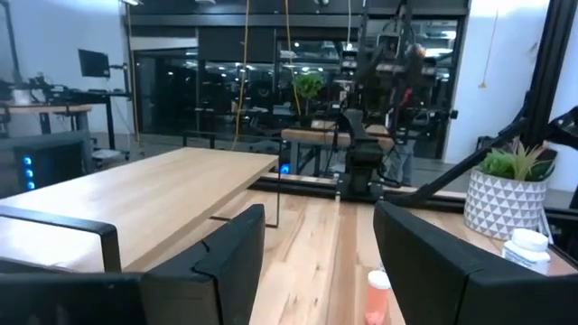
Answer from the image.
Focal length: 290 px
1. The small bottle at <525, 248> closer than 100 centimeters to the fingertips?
yep
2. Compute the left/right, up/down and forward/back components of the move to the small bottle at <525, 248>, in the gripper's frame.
31.9 centimeters to the right, 19.5 centimeters down, 24.9 centimeters forward
